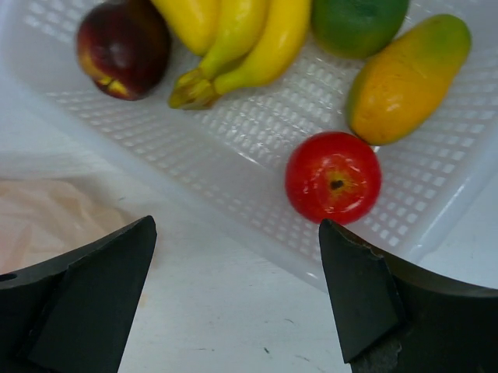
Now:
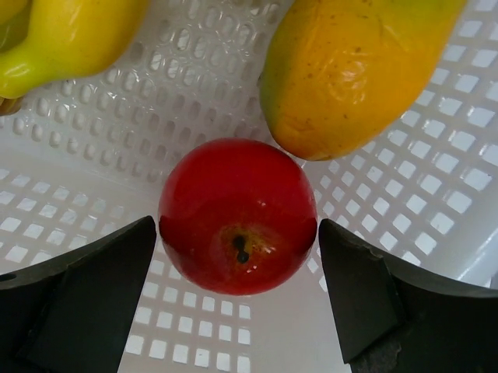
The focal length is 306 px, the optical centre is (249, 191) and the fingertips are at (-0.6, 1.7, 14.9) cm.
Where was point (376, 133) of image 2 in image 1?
[411, 125]
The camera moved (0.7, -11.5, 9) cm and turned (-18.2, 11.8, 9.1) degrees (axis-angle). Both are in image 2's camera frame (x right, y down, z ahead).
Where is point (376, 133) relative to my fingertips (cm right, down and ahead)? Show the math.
Match in image 1: (411, 125)
Lens distortion: small
With the camera's turn undone = (411, 125) rotated by (18.2, -11.8, -9.1) degrees = (333, 0)
Shift in y = 0 − 133 = -133 px
Pixels from centre = 0 − 191 = -191 px
Depth = (focal length × move down − pixels from centre × move ahead) / shift = (306 × (-11.5) − (-191) × 9) / (-133) = (-3519 − (-1719)) / (-133) = -1800 / (-133) = 13.5 cm
Right of the camera = (x − centre x) × depth / focal length = (376 − 249) × 13.5 / 306 = 5.6 cm
Down from the camera = (y − centre y) × depth / focal length = (133 − 191) × 13.5 / 306 = -2.6 cm
Offset = (right, down, depth) − fingertips = (5.6, -2.6, 13.5) − (-0.6, 1.7, 14.9) = (6.2, -4.3, -1.4) cm
Between the fingers? no
